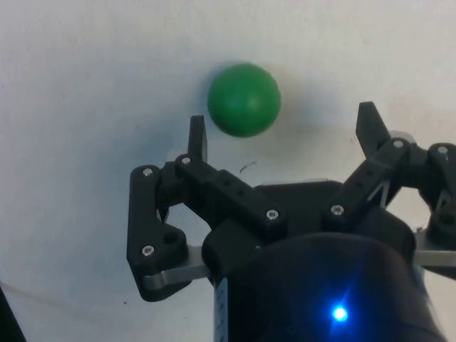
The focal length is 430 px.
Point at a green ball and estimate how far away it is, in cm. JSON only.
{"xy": [244, 100], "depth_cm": 24.3}
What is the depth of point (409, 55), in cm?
26.5
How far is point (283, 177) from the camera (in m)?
0.329
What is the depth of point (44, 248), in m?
0.390
